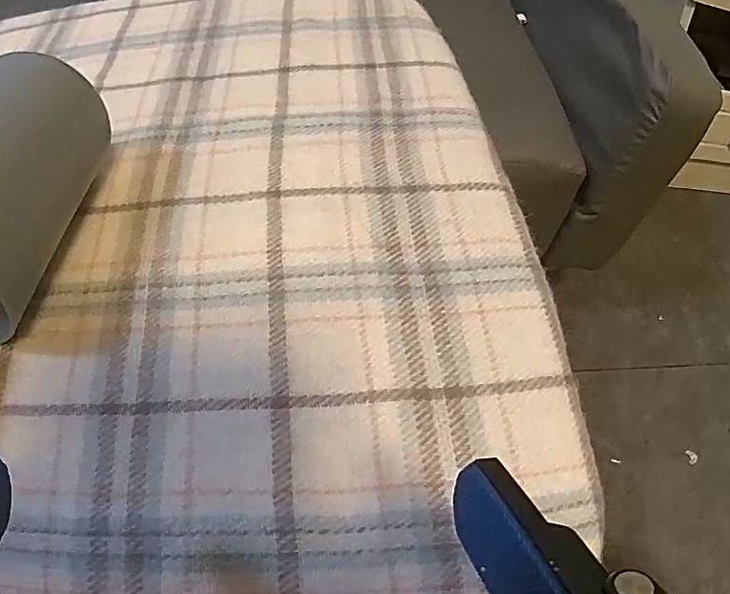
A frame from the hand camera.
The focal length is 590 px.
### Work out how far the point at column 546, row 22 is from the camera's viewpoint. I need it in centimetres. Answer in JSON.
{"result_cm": 68.1}

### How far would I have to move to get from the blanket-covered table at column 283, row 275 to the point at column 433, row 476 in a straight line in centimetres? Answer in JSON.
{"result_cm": 9.1}

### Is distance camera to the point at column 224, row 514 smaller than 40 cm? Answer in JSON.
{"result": true}

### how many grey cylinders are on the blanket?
There is one grey cylinder on the blanket.

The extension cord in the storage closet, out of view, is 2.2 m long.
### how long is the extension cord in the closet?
The extension cord is 2.2 m long.

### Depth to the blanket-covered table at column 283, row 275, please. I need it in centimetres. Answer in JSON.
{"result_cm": 21.7}

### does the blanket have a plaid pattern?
Yes, it's plaid.

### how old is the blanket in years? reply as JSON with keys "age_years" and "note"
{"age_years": null, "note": "can't tell the blanket's age from the photo"}

